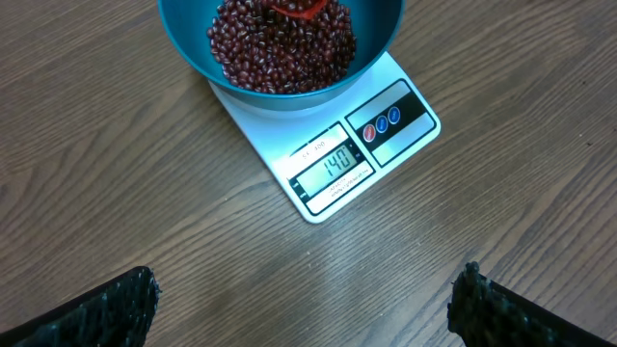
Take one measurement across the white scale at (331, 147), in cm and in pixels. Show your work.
Actual size ~ 15.1 cm
Edges: (261, 157), (396, 62)
Size in the image = sqrt((396 - 261)**2 + (157 - 62)**2) = 165 px
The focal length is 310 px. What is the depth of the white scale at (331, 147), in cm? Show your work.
Distance from the camera = focal length * actual size / size in the image = 310 * 15.1 / 165 = 28.4 cm
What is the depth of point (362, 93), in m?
0.281
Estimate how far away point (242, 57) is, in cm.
25.1
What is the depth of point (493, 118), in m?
0.304
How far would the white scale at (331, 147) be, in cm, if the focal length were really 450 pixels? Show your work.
Distance from the camera = focal length * actual size / size in the image = 450 * 15.1 / 165 = 41.2 cm
